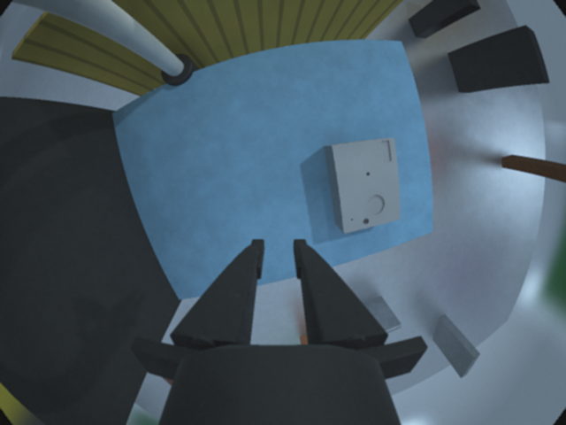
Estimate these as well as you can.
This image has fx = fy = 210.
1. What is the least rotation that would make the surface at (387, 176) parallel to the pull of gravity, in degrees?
90
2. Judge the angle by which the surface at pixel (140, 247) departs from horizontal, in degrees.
90
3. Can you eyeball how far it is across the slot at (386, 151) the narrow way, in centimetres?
2
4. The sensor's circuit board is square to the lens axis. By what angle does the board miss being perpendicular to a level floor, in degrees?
74
